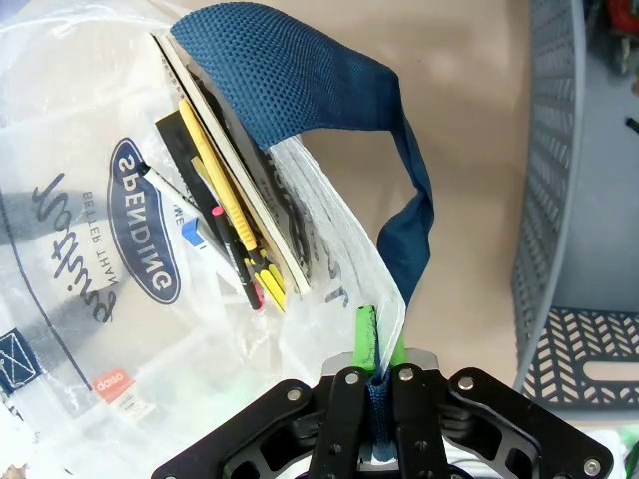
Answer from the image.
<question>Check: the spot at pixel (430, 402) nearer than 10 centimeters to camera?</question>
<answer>yes</answer>
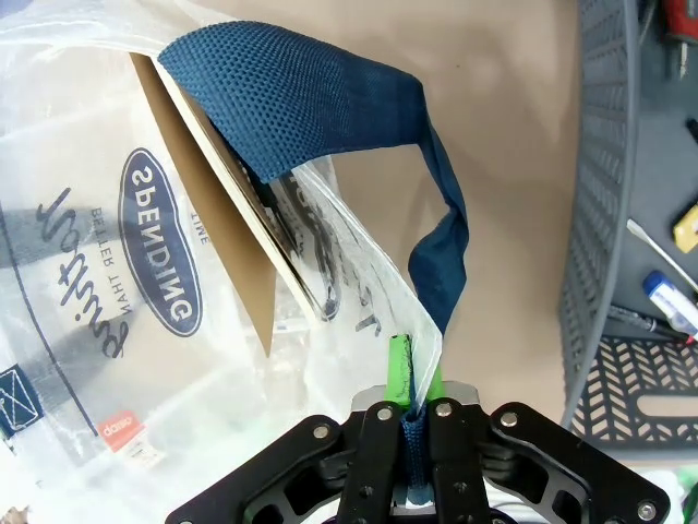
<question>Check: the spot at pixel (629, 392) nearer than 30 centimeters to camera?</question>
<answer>yes</answer>
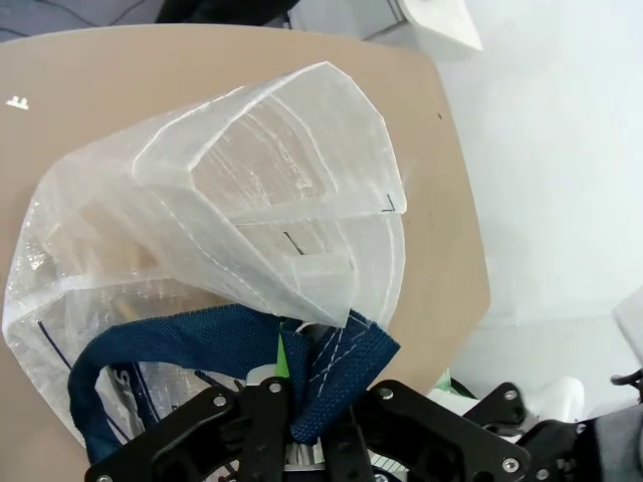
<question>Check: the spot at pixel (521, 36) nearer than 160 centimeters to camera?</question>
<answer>yes</answer>
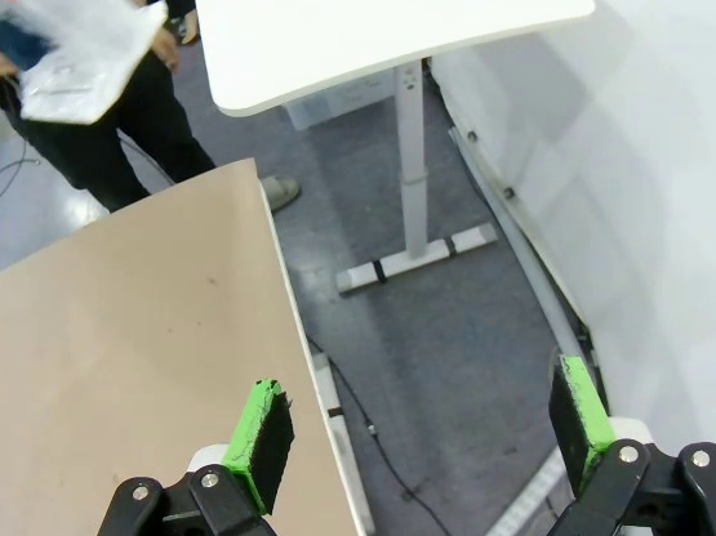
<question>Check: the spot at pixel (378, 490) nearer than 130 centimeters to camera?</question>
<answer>yes</answer>
